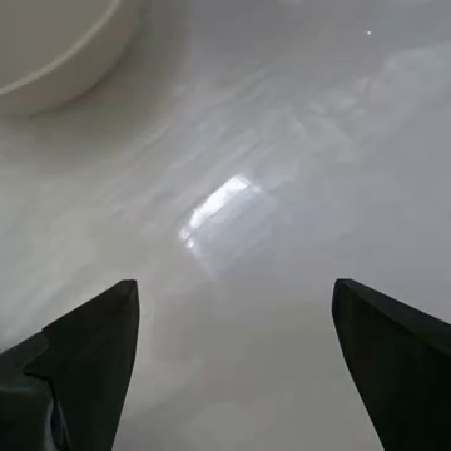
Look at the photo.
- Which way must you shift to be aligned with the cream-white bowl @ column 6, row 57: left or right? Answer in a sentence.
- Relative to the end effector, the cream-white bowl @ column 6, row 57 falls on the left.
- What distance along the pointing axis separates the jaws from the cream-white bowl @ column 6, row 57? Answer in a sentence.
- Looking down the gripper's axis, the fingertips are behind the cream-white bowl @ column 6, row 57 by 16.6 cm.
